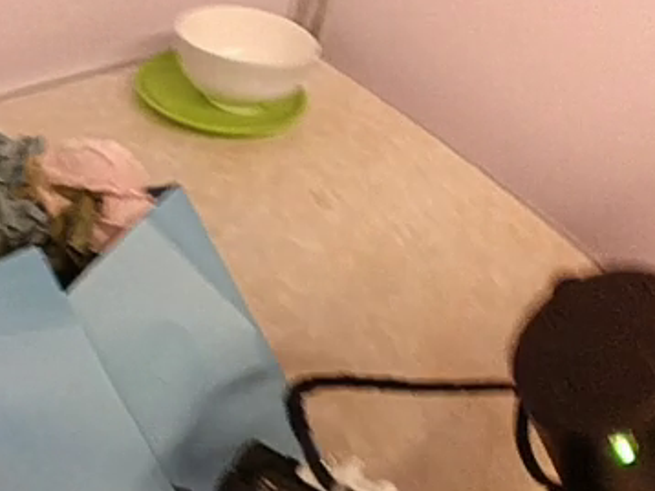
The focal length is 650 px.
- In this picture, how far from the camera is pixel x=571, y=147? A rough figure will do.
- 60 cm
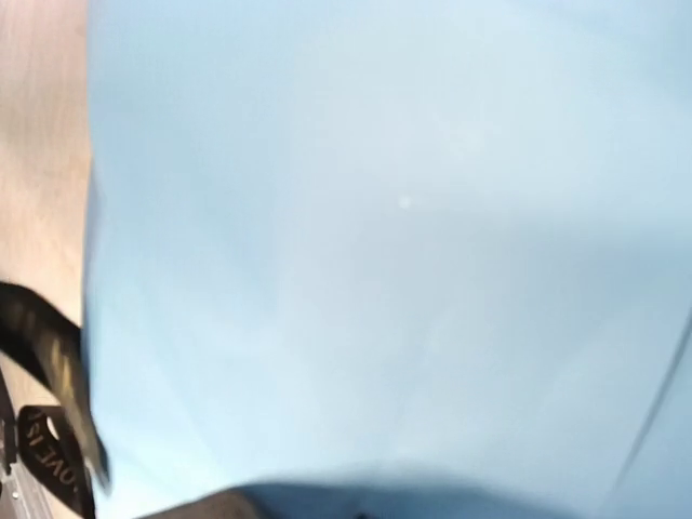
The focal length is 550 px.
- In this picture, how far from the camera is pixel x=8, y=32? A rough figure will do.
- 42 cm
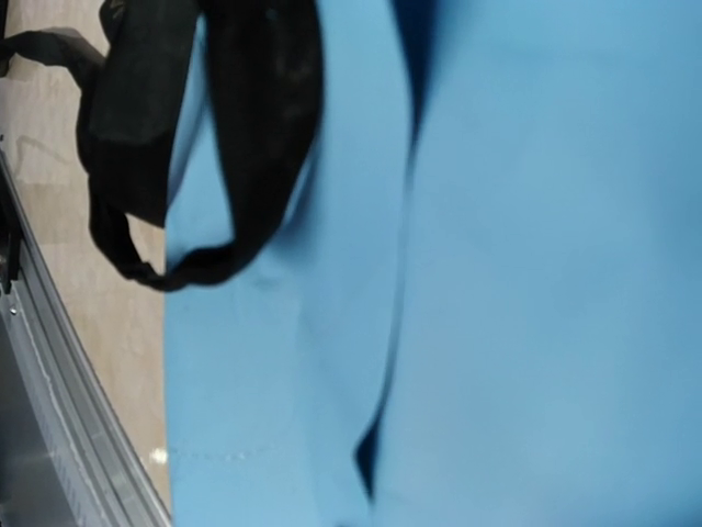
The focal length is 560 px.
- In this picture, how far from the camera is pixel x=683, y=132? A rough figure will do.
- 8 cm
